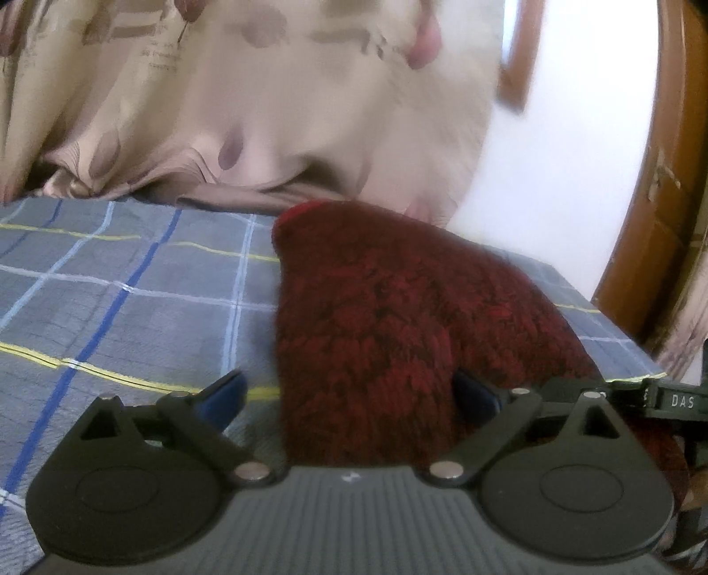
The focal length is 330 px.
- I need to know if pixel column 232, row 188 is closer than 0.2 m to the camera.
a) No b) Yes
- a
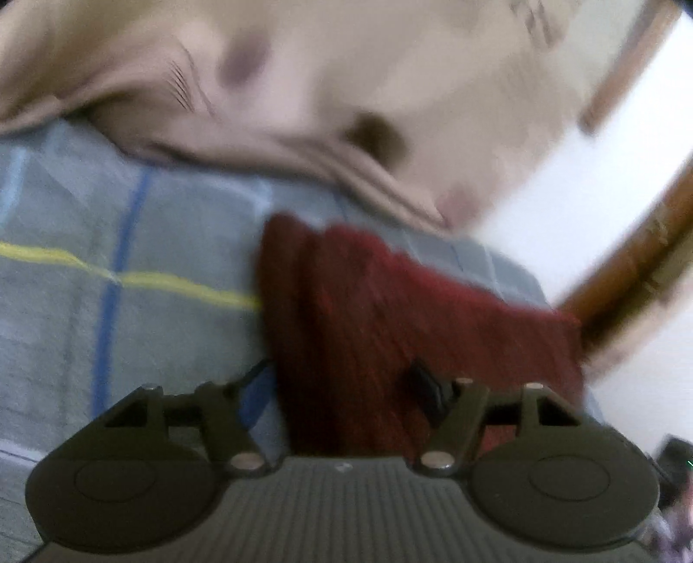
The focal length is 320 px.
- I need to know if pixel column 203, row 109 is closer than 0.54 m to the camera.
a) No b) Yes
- b
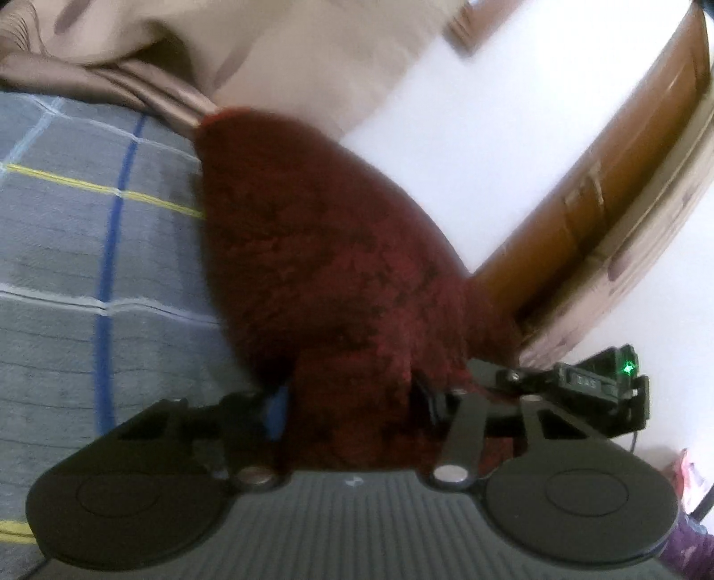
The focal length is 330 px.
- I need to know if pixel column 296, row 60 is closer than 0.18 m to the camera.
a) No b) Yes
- a
